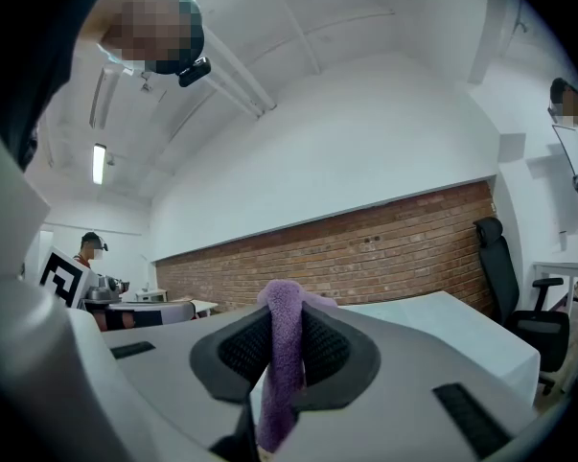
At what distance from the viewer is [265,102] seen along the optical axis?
1.234 m

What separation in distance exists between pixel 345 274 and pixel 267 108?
1.837m

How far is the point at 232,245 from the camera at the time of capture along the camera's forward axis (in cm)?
151.1

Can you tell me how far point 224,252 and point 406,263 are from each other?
1693 millimetres

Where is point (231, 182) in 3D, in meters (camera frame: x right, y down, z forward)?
(-0.607, -0.511, 1.435)

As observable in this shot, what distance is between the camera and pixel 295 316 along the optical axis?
3.42 inches

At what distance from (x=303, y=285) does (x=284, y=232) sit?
0.465m

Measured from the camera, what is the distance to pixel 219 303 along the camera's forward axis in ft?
4.987

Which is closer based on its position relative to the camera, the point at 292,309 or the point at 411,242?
the point at 292,309

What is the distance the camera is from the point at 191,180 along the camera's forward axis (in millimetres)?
1908

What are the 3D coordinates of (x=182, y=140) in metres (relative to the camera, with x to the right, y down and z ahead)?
(-1.672, -1.421, 1.761)

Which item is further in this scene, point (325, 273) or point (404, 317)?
point (325, 273)

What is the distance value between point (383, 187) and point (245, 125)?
164.3 cm

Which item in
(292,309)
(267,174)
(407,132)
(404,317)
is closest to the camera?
(292,309)

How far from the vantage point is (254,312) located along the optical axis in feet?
0.266

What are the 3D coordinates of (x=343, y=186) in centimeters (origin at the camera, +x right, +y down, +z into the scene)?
(36.7, -30.0, 91.8)

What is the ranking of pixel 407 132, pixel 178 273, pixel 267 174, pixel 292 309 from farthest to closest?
pixel 178 273
pixel 267 174
pixel 407 132
pixel 292 309

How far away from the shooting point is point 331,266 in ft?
3.387

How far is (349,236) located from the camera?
1001mm

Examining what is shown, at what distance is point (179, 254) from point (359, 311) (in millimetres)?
2418

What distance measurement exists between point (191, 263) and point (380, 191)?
7.882 ft

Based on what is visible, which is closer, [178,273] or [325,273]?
[325,273]

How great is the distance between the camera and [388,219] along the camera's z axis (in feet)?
2.906
